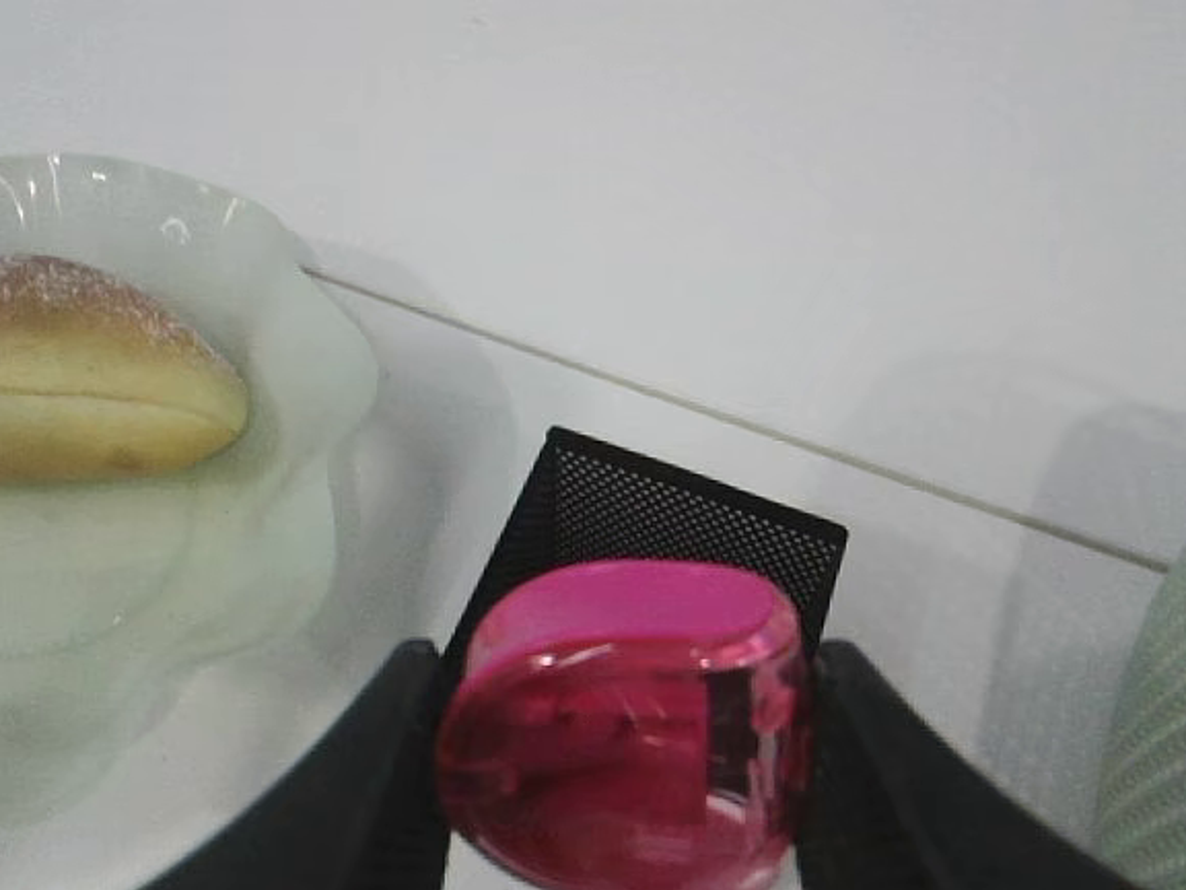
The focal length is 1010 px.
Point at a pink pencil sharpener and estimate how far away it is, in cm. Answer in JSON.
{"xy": [620, 750], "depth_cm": 10.7}
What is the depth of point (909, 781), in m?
0.085
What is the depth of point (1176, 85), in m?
0.475
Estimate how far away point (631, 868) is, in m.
0.112
